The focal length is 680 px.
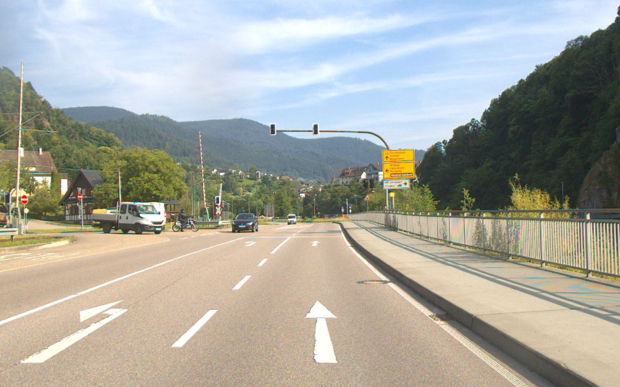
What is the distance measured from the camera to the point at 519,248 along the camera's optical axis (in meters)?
16.4

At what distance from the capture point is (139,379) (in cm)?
632

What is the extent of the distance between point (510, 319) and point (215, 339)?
12.2 feet

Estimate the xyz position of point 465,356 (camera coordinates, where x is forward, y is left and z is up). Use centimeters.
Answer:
(734, -169, -170)

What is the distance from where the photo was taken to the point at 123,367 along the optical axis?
6.84 m

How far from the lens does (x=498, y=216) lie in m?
19.9

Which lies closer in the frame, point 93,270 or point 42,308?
point 42,308

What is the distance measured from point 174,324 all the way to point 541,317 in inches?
195

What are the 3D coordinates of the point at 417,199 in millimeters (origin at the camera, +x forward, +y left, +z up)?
(47843, -7626, -414)

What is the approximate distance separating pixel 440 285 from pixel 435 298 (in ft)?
4.14

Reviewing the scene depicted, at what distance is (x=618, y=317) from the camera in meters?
8.13

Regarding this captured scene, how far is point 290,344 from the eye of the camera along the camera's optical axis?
26.2ft

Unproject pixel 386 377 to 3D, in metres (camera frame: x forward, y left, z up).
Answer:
(6.39, -0.73, -1.67)

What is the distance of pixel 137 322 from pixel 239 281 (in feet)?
19.8

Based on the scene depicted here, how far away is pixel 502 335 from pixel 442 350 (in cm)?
74

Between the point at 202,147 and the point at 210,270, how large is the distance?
48.5 metres

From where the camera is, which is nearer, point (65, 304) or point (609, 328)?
point (609, 328)

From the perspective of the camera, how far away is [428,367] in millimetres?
6839

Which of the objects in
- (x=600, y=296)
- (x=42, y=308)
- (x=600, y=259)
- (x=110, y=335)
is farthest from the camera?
(x=600, y=259)

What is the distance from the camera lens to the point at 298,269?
62.1 ft

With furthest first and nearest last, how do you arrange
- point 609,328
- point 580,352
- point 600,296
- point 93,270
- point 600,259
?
point 93,270, point 600,259, point 600,296, point 609,328, point 580,352

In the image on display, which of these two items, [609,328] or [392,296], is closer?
[609,328]

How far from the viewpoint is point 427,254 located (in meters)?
21.4
